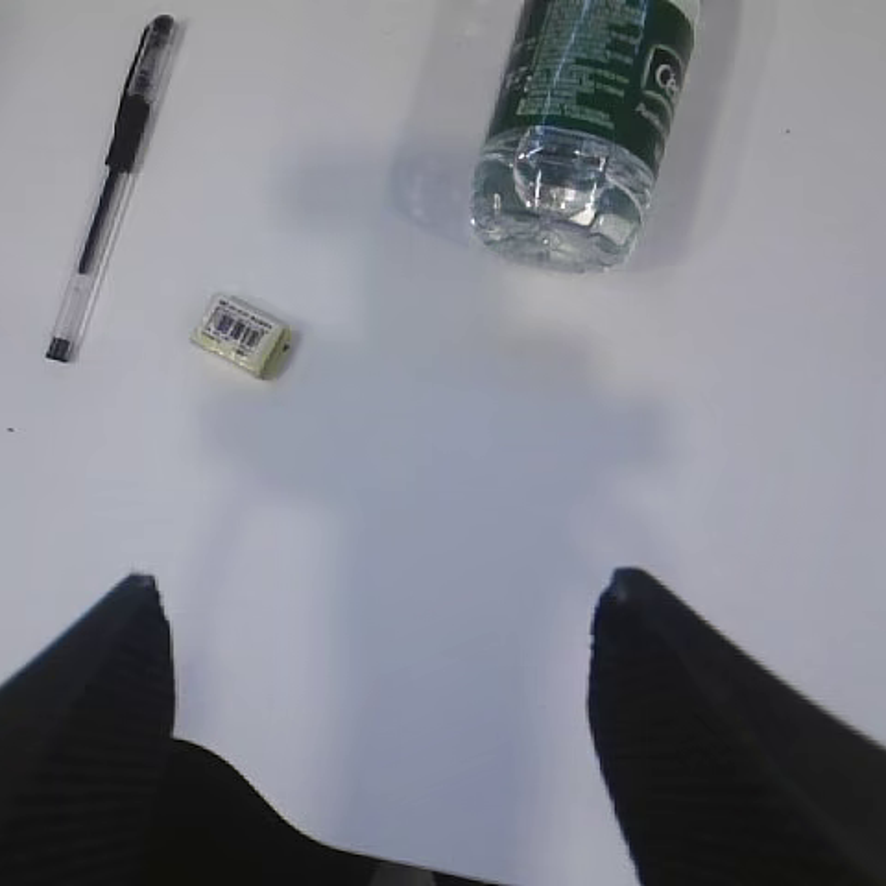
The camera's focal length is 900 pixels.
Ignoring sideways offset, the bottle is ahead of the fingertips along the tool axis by 8.0 in.
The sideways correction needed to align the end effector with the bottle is 2.9 in to the right.
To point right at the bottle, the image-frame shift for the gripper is up.
